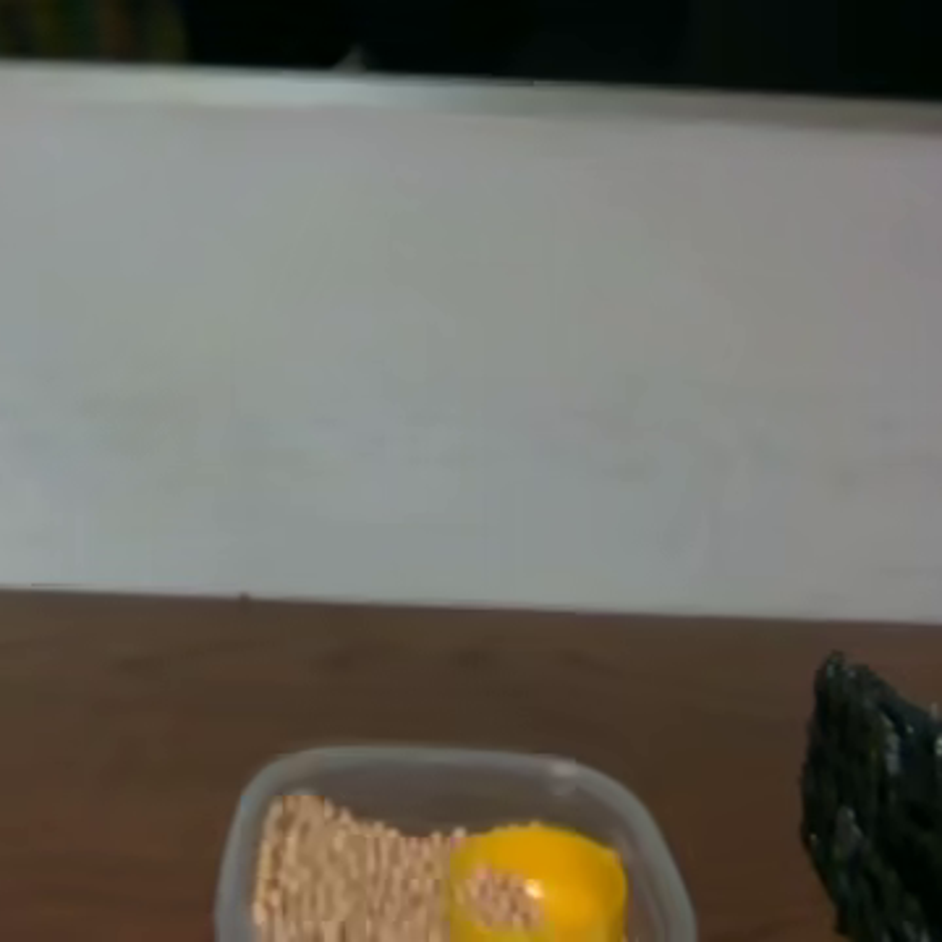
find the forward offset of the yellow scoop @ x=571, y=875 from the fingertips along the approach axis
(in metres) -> roughly 0.150 m
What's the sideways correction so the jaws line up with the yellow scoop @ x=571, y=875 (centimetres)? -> right 7.8 cm
